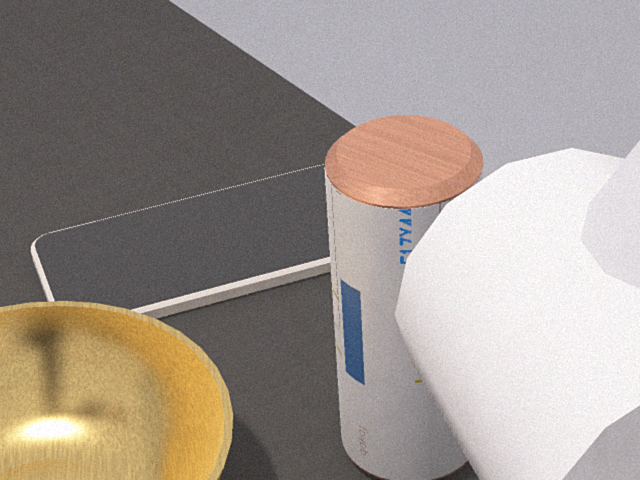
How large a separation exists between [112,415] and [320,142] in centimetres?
22.3

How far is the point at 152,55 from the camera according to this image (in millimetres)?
836

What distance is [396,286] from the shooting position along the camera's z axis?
503mm

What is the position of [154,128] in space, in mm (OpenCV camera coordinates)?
(-85, -57, 774)

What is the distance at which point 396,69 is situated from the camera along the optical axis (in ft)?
8.315

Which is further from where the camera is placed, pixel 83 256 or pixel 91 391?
pixel 83 256

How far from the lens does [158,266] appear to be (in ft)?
2.186

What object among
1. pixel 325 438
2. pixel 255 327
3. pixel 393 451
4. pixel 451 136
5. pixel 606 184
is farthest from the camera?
pixel 255 327

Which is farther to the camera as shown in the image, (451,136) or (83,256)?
(83,256)

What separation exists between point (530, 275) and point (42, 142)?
452 mm

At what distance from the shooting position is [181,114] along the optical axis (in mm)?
784

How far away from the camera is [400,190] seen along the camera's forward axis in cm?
48.4

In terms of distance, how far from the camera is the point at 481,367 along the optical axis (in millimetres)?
364

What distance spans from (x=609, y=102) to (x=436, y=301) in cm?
208.9

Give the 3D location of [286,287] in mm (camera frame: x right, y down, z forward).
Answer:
(-15, 21, 663)

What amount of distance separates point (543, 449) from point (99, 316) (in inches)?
11.12

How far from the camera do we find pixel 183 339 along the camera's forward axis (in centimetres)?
56.7

